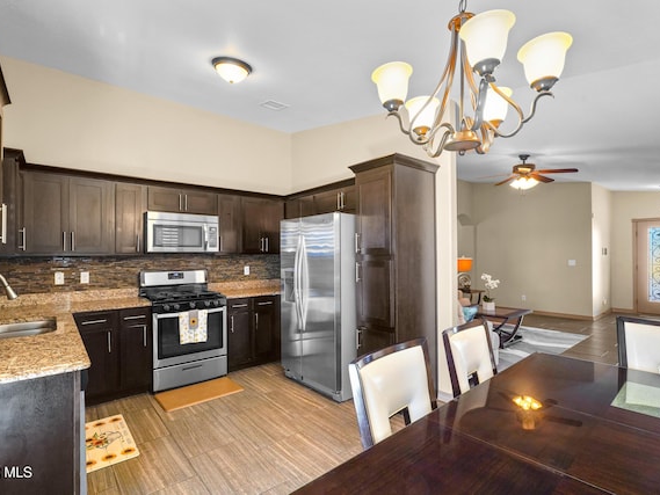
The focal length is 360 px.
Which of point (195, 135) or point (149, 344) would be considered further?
point (195, 135)

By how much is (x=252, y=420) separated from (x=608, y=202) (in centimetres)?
890

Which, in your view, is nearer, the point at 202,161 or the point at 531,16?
the point at 531,16

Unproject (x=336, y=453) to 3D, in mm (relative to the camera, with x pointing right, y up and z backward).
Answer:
(48, -1441, -2527)

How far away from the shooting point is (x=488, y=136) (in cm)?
201

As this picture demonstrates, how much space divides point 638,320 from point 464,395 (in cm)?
131

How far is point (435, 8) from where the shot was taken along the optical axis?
234 centimetres

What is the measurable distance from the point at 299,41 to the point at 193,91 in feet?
5.13

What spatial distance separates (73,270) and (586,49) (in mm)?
4822

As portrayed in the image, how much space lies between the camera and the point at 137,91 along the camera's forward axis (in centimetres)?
387

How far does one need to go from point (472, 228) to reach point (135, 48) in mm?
7655

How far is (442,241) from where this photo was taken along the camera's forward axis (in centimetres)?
357

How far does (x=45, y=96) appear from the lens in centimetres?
343

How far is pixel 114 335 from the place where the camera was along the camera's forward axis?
330 cm

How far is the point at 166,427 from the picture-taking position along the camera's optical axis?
2866mm

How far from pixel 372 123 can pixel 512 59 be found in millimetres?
1545

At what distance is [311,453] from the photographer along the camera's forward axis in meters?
2.53

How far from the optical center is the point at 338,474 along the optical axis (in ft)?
3.34

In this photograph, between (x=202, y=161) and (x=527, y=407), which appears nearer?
(x=527, y=407)

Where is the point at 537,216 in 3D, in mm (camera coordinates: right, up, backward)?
(4412, 666, -7790)

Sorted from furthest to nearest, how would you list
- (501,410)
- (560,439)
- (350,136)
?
(350,136)
(501,410)
(560,439)

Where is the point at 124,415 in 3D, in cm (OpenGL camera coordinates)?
(-175, -144, -306)

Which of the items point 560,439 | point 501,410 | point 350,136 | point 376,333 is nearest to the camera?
point 560,439
